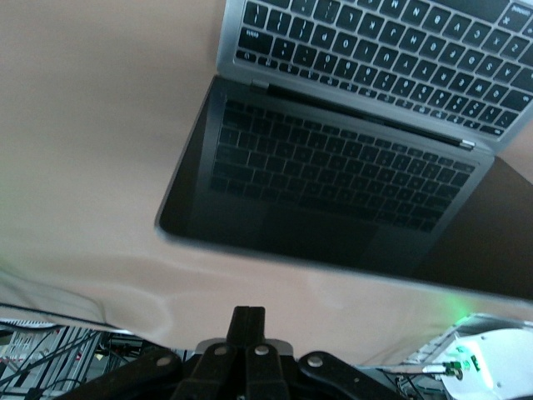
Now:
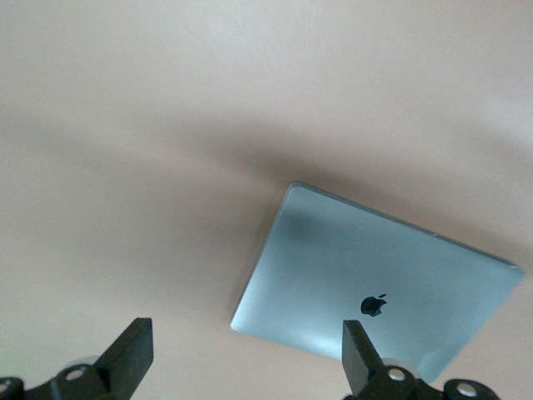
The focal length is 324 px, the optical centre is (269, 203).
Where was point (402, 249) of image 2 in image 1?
out of view
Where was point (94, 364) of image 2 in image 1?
on the gripper
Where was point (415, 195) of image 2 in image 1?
out of view
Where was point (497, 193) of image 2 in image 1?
out of view
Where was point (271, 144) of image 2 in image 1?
out of view
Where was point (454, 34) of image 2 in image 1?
out of view
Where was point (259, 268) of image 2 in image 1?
out of view
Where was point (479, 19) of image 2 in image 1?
out of view
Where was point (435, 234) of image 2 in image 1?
out of view
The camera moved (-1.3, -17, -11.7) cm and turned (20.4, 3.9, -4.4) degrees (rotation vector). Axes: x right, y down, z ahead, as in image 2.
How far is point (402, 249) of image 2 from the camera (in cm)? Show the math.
In image 1: out of view, so can't triangulate
Estimated depth ~ 38.2 cm
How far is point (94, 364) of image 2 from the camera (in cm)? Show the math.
In image 1: it moves with the camera, so can't triangulate
Estimated depth ~ 11.4 cm
